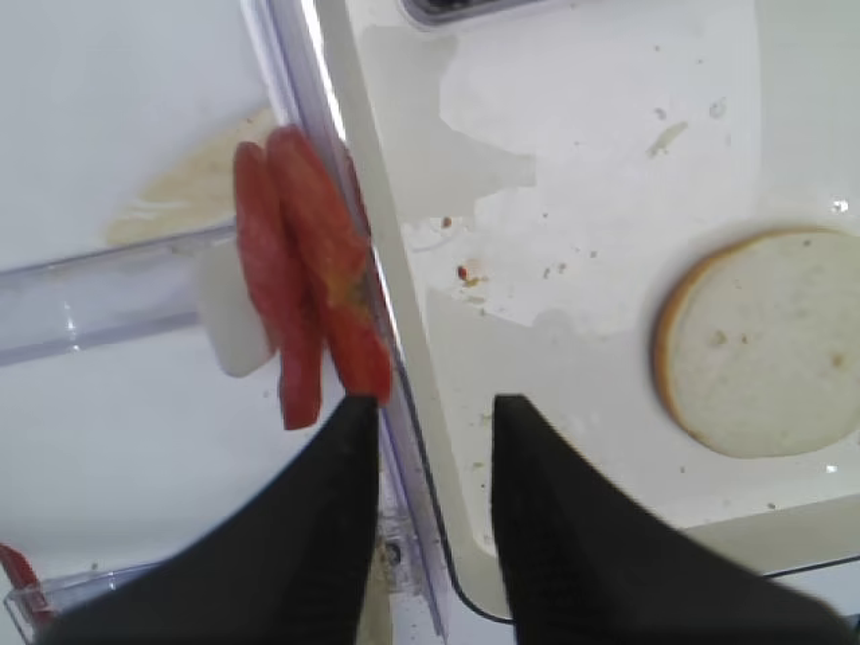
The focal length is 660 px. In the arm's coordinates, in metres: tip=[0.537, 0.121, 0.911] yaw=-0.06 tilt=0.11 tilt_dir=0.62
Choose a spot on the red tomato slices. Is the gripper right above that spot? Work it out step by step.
Red tomato slices: at (316, 269)
Going straight down, the gripper lands at: (401, 264)
Offset right in the image ≈ -0.028 m
Offset up in the image ≈ 0.010 m
Image right, in the arm's axes = (cos(yaw), sin(yaw)) = (cos(-0.06), sin(-0.06)) = (0.998, -0.060)
Image up, in the arm's axes = (-sin(yaw), cos(yaw)) = (0.060, 0.998)
Move = offset right × image right + offset up × image up = -0.028 × (0.998, -0.060) + 0.010 × (0.060, 0.998) = (-0.027, 0.012) m
Goal = tip + move = (0.537, 0.121) + (-0.027, 0.012) = (0.510, 0.133) m
Distance to move = √((-0.027)² + 0.012²) = 0.030 m
Lined up (within 0.02 m)? 0.030 ≥ 0.02, so no
